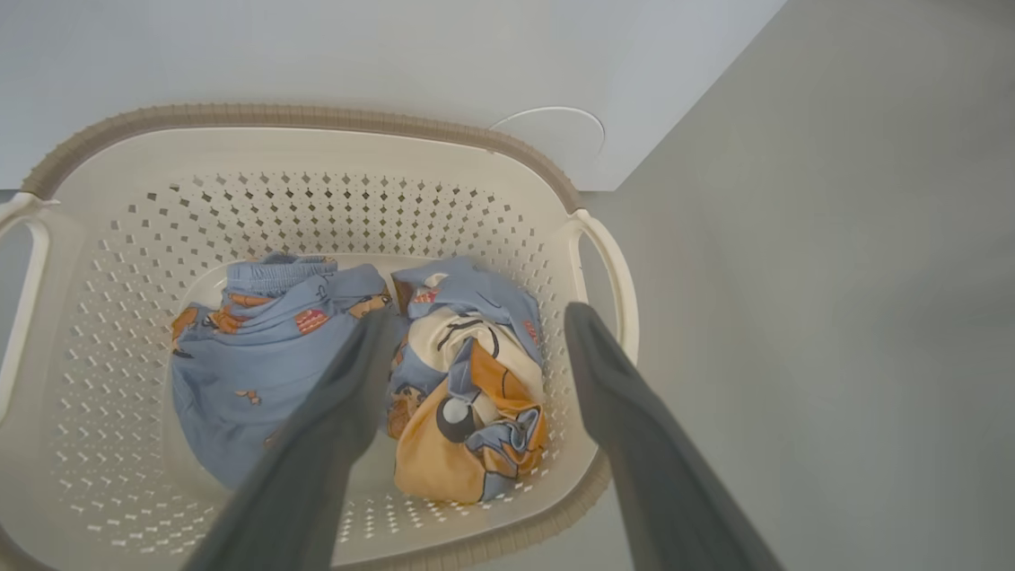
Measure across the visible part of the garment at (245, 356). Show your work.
Real size: about 14.5 cm
Edge pixels: (183, 429), (329, 260)
Size in the image = sqrt((329 - 183)^2 + (429 - 260)^2) = 223 px
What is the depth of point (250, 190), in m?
0.285
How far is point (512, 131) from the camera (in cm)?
32.6
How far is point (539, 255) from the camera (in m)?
0.303
